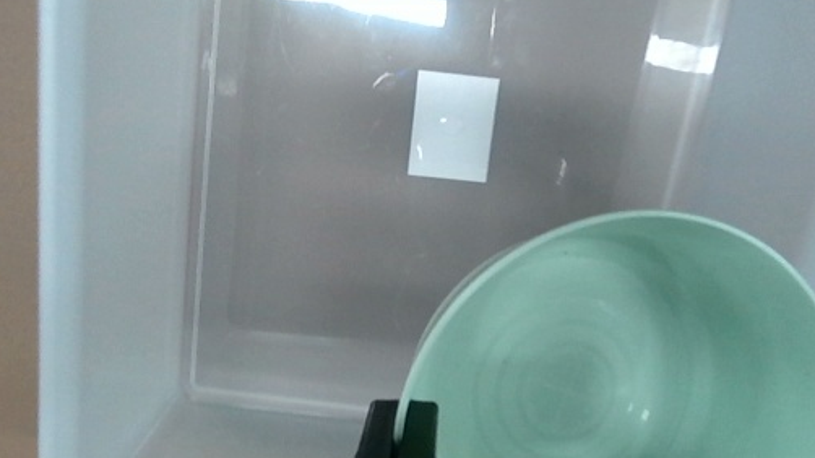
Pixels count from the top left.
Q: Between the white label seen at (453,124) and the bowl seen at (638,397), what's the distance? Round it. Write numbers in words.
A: five inches
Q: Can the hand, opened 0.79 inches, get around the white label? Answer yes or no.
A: no
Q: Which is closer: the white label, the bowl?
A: the bowl
